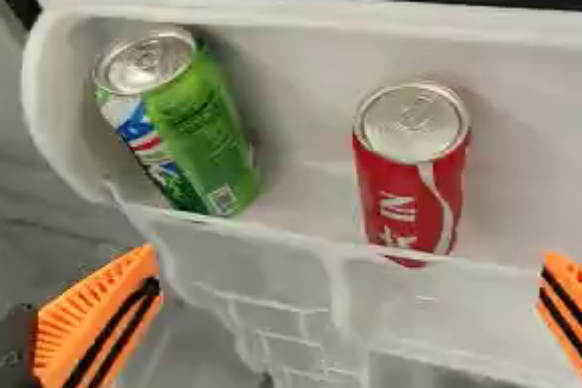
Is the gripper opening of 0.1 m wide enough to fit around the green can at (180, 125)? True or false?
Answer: true
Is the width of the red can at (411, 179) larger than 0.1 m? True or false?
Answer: false
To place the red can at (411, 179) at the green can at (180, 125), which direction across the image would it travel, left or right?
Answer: left
